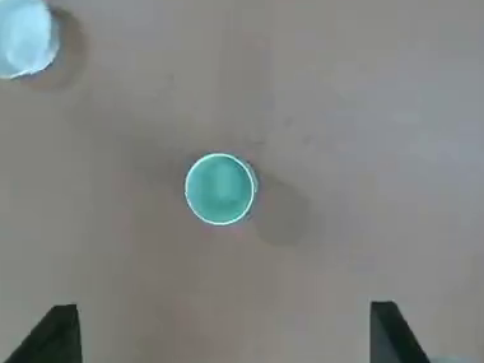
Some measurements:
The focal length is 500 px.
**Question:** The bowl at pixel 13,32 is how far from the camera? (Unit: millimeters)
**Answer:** Roughly 669 mm from the viewpoint.

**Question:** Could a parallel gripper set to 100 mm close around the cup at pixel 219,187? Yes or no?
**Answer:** yes

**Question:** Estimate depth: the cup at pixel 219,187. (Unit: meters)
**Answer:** It's roughly 0.599 m from the lens.

